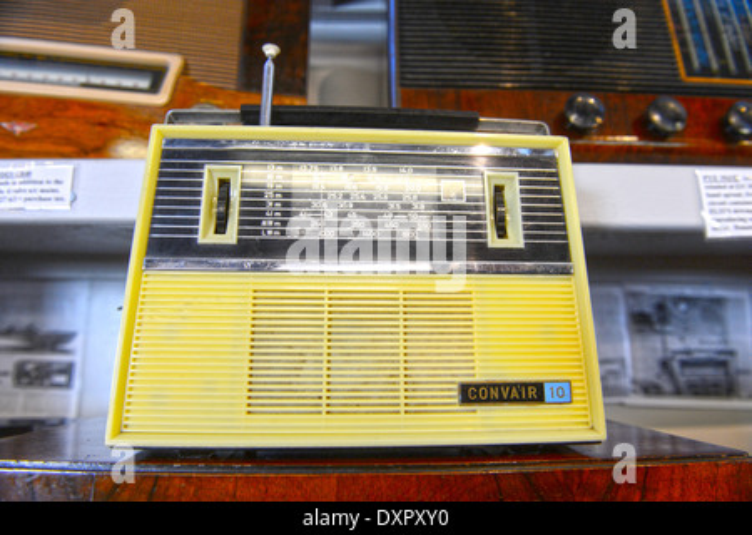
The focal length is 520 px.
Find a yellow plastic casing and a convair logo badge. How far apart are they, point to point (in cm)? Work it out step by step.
Yellow plastic casing: at (350, 340), depth ≈ 29.6 cm
Convair logo badge: at (515, 392), depth ≈ 29.5 cm
Gap across the image ≈ 9.9 cm
Depth gap = 29.6 - 29.5 = 0.1 cm
Total distance = sqrt(gap across the image^2 + depth gap^2) = sqrt(9.9^2 + 0.1^2) = 9.9 cm
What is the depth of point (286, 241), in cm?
30.8
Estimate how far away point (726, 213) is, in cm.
40.7
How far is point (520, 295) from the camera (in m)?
0.312
